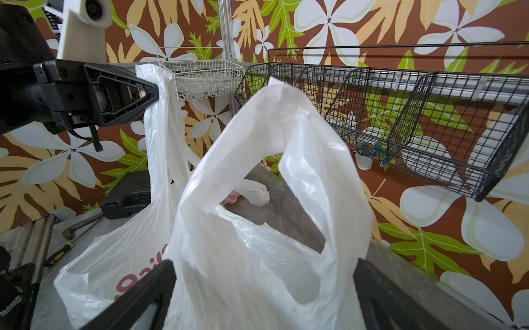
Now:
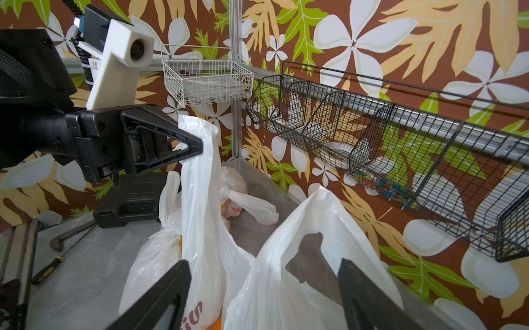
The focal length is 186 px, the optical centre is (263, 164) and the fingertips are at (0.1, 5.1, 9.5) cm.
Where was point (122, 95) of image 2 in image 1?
[90, 55]
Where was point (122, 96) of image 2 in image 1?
[91, 56]
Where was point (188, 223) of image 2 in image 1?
[153, 166]
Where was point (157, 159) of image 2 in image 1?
[121, 108]
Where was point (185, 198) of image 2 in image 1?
[149, 145]
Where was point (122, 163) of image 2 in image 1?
[92, 115]
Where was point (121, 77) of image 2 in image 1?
[86, 37]
